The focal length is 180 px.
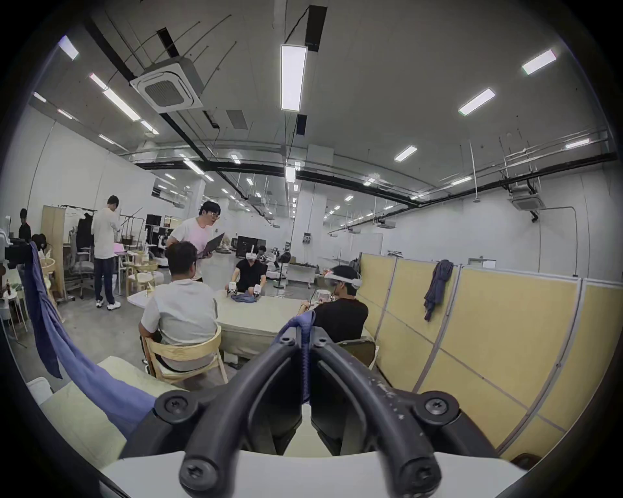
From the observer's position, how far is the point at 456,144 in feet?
13.293

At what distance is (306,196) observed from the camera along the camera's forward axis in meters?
6.386

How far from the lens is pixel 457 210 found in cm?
592.5

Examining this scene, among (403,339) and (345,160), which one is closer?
(403,339)

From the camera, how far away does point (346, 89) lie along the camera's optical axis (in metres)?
3.358

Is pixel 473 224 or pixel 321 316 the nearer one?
pixel 321 316

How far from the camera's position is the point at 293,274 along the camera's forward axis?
6151 millimetres

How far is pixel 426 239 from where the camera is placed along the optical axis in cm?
724.1

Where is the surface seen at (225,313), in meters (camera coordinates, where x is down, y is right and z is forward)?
(0.705, -0.948, 1.816)

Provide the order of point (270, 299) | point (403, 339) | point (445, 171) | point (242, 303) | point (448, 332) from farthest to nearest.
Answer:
1. point (445, 171)
2. point (270, 299)
3. point (242, 303)
4. point (403, 339)
5. point (448, 332)

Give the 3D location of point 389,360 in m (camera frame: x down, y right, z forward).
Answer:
(1.208, 0.845, 1.665)

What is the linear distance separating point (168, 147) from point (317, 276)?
7806 mm

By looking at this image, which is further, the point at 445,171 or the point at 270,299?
the point at 445,171

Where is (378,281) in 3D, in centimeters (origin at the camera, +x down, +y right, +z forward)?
(43.8, 90.6, 239.1)

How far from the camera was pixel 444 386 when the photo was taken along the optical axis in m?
0.866

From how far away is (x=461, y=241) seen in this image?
18.755 ft

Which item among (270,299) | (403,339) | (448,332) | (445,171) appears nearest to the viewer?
(448,332)

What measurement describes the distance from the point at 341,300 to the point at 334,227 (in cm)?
661.5

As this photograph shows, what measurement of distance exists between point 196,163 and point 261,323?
577.2cm

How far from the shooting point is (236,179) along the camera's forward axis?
23.866 ft

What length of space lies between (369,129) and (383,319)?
17.926ft

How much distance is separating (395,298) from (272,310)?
149.6 centimetres

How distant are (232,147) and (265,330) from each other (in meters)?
6.356
